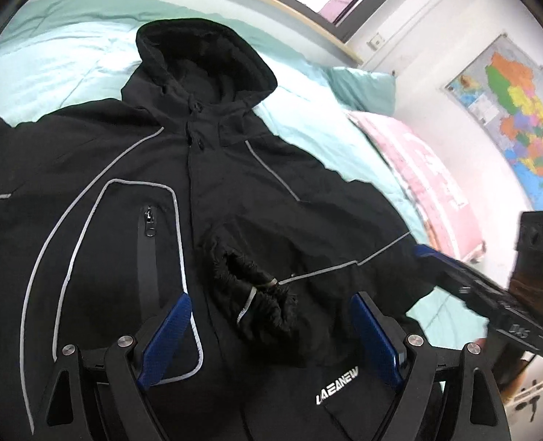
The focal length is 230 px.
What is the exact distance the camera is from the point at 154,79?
10.15 inches

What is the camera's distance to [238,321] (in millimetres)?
161

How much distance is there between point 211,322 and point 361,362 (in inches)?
6.56

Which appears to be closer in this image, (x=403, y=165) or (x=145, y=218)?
(x=145, y=218)

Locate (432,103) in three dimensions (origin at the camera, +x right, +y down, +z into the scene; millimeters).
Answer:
(791, -588, 795)

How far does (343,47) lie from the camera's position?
79.3 centimetres

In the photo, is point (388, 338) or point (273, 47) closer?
point (388, 338)

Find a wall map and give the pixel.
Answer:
[514, 120]

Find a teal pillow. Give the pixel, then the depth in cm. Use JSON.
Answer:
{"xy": [365, 88], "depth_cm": 78.7}

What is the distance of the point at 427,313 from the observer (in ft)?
1.148

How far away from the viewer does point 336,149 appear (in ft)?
1.661

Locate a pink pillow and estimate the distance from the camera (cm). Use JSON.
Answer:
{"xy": [423, 172], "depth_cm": 63.7}

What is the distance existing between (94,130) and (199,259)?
0.193 m

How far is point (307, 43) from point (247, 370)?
3.586 feet

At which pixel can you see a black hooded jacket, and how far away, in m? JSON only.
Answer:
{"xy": [240, 186], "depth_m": 0.259}

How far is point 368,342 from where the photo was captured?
8.3cm

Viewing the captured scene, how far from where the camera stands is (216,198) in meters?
0.229

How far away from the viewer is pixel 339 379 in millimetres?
175

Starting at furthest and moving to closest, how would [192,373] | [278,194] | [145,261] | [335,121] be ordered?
1. [335,121]
2. [278,194]
3. [145,261]
4. [192,373]

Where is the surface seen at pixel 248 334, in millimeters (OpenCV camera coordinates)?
(-18, 88, 160)

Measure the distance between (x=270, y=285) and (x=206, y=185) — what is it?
127 mm
